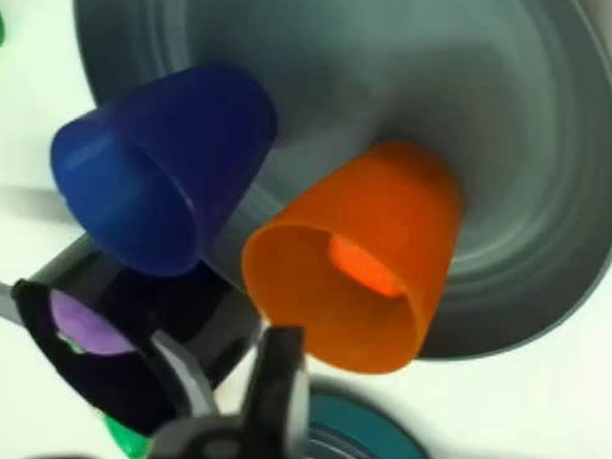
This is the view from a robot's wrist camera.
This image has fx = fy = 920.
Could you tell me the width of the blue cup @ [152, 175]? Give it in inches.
2.8

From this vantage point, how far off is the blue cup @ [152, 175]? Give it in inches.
17.3

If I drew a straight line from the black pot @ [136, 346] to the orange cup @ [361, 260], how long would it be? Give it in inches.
5.1

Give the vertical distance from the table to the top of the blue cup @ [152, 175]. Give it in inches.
3.6

